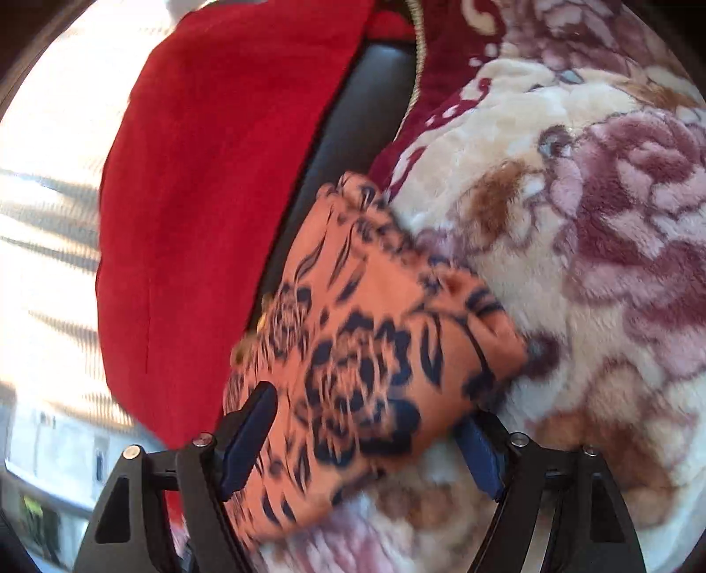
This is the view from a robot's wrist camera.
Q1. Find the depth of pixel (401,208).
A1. ~176 mm

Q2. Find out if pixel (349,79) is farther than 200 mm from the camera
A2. Yep

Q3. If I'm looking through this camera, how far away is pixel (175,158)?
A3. ~314 mm

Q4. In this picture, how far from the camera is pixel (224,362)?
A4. ~452 mm

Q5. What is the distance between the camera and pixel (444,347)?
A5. ~83 mm

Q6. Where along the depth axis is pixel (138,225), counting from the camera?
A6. ~371 mm

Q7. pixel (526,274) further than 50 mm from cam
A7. Yep

